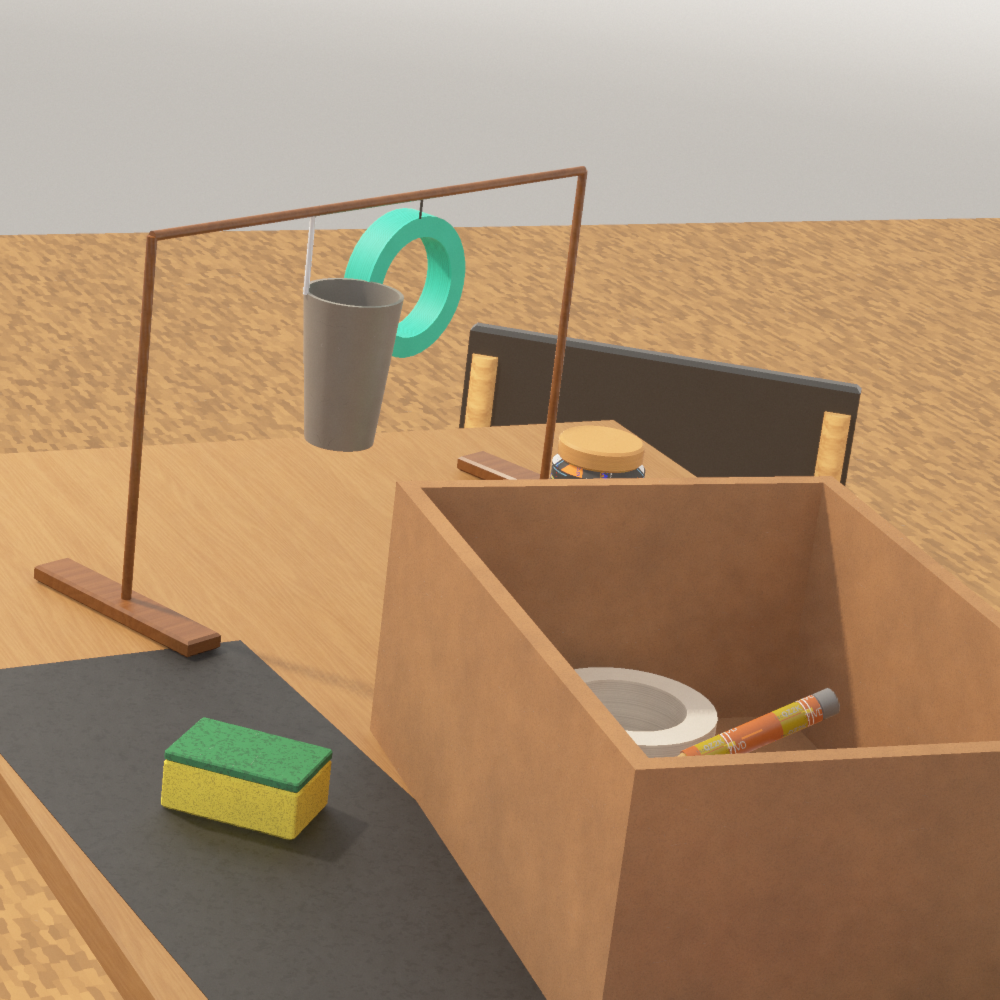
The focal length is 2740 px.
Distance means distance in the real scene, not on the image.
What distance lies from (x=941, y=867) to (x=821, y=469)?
1.49 meters

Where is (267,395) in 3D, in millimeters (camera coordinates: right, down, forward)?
(-451, -203, 5322)

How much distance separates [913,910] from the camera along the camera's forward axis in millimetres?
1435

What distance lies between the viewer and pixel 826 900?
141.3cm

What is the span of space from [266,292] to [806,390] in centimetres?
322.6

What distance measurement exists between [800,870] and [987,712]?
23.9 cm

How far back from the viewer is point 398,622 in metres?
1.69

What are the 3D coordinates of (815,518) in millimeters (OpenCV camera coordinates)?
(206, 12, 1791)

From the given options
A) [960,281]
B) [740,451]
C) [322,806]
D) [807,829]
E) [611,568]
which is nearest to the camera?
[807,829]

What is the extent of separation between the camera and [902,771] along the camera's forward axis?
139.9 cm

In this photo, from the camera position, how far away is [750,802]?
1375 millimetres

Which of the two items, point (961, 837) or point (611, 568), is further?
point (611, 568)

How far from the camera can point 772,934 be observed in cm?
141.0

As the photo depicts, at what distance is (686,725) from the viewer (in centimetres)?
169.0

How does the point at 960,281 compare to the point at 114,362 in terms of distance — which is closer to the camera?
the point at 114,362

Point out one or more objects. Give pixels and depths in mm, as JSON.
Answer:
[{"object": "cup", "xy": [347, 359], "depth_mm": 1914}]

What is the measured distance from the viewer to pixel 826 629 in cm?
178.2

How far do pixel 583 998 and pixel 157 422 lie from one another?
3.77 metres
